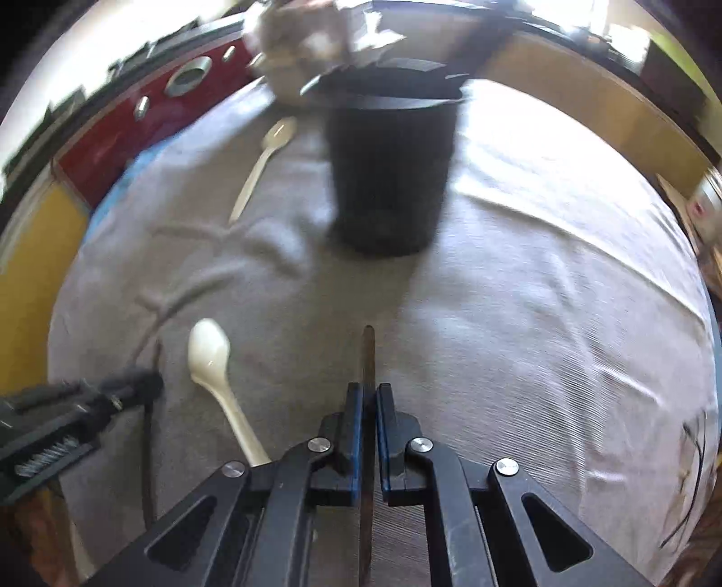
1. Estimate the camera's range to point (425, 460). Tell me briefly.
72 mm from the camera.
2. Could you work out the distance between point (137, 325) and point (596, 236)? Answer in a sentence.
I get 391 mm.
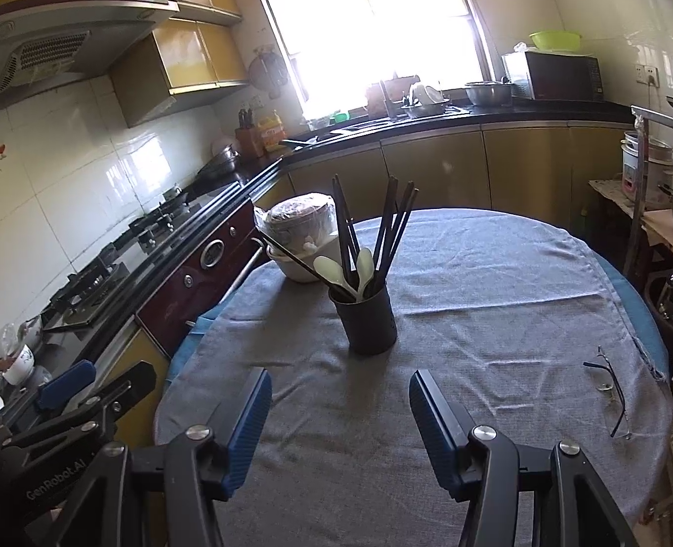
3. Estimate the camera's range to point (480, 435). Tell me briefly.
72 mm from the camera.
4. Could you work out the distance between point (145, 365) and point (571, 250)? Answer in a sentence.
I get 661 mm.
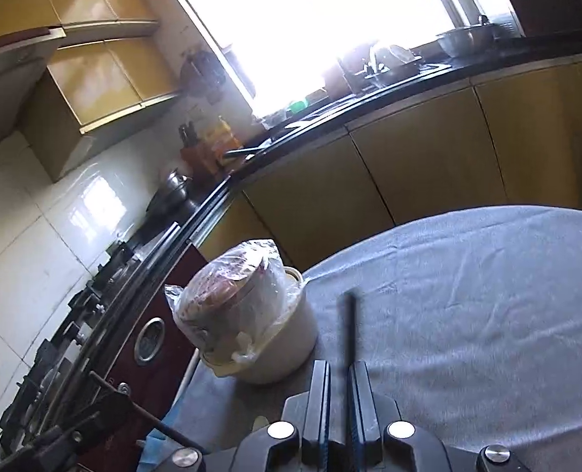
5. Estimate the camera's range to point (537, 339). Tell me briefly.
227 mm from the camera.
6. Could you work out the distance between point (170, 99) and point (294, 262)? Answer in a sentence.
I get 1031 mm.
